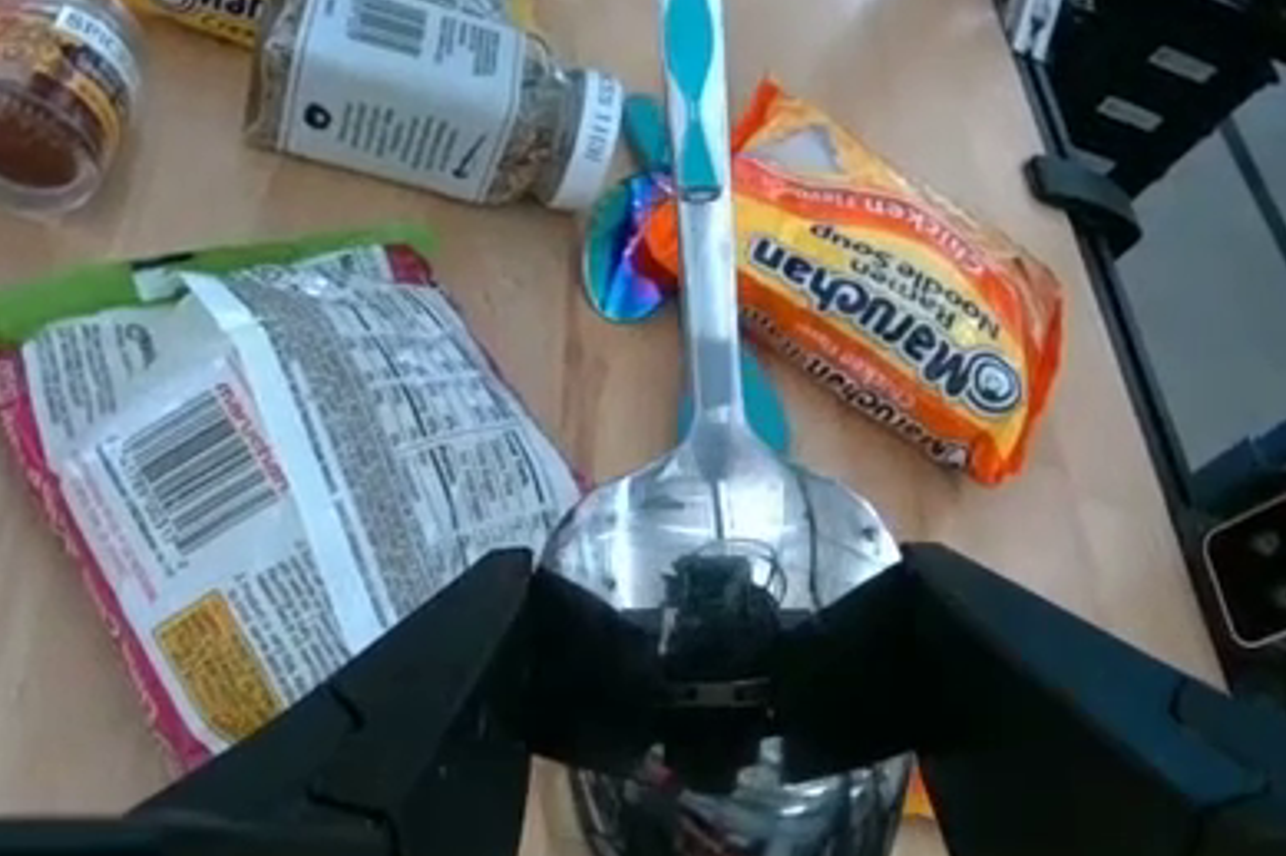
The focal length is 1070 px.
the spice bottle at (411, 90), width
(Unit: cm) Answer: The breadth of the spice bottle at (411, 90) is about 5.2 cm.
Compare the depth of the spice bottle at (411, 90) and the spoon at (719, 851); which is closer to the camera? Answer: Of the spice bottle at (411, 90) and the spoon at (719, 851), the lower depth value goes to the spoon.
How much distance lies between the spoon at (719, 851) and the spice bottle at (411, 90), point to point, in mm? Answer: distance from the spoon at (719, 851) to the spice bottle at (411, 90) is roughly 254 mm
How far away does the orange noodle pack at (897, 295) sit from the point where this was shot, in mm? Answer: The camera is separated from the orange noodle pack at (897, 295) by 335 mm.
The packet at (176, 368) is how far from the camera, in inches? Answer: The packet at (176, 368) sits 9.0 in from the camera.
